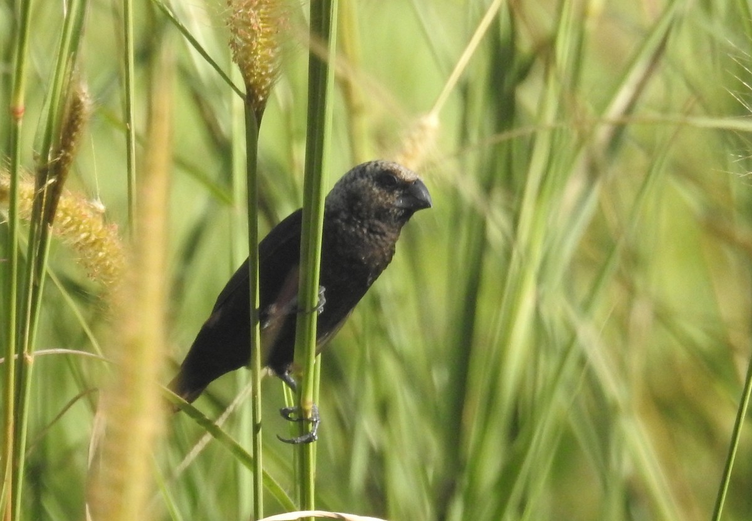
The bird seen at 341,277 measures 34 millimeters across.
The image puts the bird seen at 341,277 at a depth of 388 millimeters.
